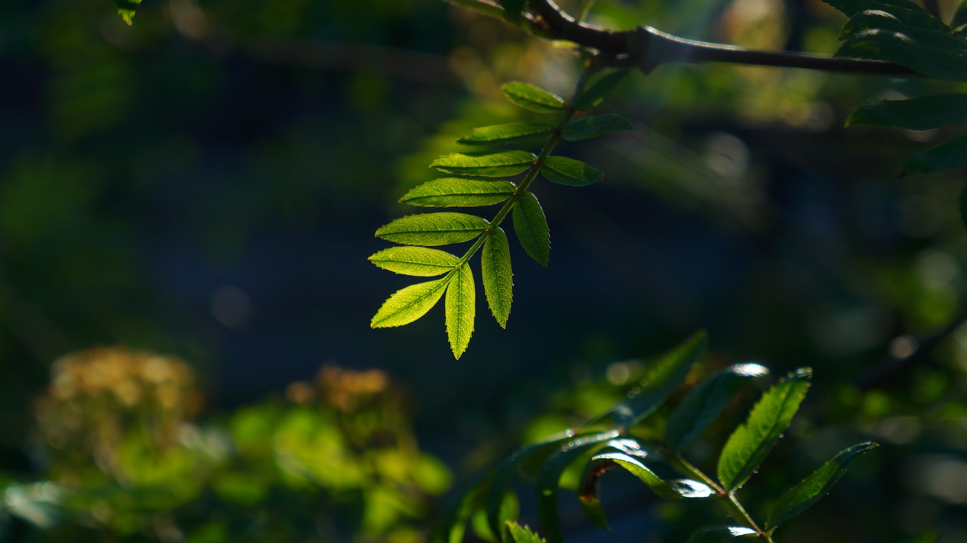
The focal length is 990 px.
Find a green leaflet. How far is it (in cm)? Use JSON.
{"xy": [762, 429], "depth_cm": 30.9}
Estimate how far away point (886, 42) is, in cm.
26.1
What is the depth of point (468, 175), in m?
0.302
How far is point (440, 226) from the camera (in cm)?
30.7
